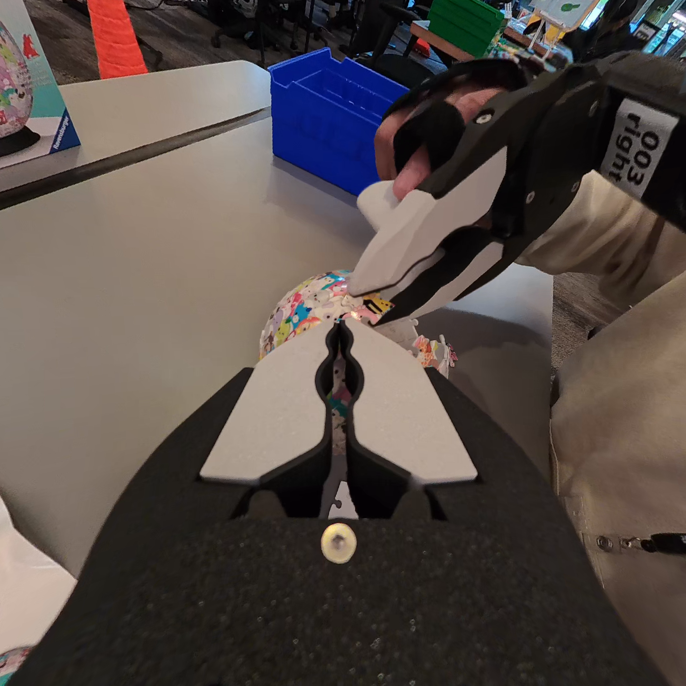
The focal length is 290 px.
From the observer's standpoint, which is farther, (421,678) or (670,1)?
(670,1)

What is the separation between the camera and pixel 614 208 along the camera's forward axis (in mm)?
267

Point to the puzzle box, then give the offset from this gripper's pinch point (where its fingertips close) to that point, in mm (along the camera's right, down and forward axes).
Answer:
(26, 93), offset (-306, -233, 136)

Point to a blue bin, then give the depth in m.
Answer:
[334, 122], 0.382 m

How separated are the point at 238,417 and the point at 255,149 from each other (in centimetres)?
49.8

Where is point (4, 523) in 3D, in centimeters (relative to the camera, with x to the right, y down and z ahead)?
(-18.5, 9.9, 15.7)

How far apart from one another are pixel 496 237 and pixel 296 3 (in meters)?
4.016

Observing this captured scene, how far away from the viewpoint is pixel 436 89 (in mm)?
157

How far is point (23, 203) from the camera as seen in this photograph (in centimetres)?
27.8

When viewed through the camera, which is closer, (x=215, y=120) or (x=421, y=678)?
(x=421, y=678)

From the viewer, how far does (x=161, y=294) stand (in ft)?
0.883

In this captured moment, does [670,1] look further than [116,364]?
Yes

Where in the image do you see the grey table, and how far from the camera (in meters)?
(148, 297), 0.264 meters

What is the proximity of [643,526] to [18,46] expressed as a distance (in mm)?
647

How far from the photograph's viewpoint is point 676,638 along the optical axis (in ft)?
0.555

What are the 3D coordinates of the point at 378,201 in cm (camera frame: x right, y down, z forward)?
(1.9, -7.6, 15.4)

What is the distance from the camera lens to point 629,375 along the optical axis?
262mm

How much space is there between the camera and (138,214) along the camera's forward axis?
0.313m

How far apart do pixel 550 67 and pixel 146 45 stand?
2546 millimetres

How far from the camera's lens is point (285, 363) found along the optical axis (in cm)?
9.7
